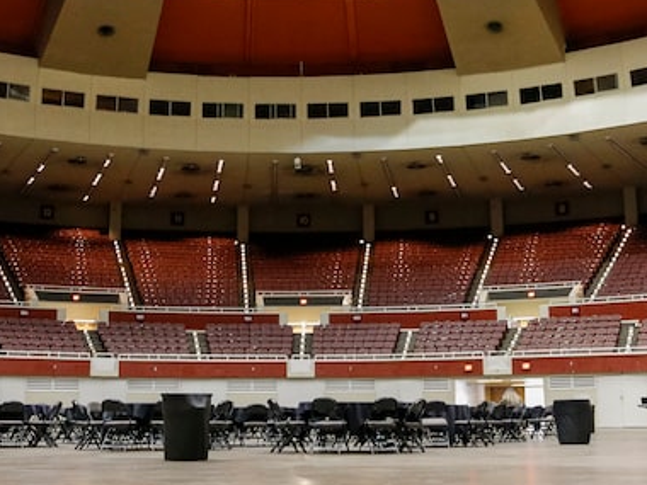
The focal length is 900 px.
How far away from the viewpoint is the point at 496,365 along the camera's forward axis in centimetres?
2784

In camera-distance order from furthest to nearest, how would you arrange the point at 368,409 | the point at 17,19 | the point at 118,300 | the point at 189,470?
1. the point at 118,300
2. the point at 17,19
3. the point at 368,409
4. the point at 189,470

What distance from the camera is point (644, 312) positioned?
2946 cm

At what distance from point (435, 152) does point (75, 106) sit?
37.8 feet

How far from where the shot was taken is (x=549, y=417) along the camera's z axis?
21.5 meters

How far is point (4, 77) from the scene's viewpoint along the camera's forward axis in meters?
27.4

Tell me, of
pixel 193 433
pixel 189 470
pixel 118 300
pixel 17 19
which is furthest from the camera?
pixel 118 300

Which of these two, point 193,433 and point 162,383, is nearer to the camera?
point 193,433

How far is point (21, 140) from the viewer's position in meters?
27.9

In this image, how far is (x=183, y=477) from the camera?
27.8ft

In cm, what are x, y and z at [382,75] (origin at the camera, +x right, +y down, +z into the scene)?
(192, -547, 2959)

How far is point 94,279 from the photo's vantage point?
109 feet

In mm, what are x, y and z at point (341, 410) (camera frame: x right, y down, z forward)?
(323, 3078, 16321)

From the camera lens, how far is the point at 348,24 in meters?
29.3

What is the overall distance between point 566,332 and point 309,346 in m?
8.44

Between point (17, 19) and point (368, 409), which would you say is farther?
point (17, 19)

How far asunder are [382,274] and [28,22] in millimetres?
15687

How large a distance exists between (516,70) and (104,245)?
56.7ft

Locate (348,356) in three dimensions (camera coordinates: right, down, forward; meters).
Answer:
(0.81, 3.76, 29.47)

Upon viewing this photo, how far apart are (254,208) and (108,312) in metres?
8.40

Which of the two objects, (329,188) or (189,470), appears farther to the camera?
(329,188)

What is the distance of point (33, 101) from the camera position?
90.8 ft

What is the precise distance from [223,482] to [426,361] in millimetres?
21318
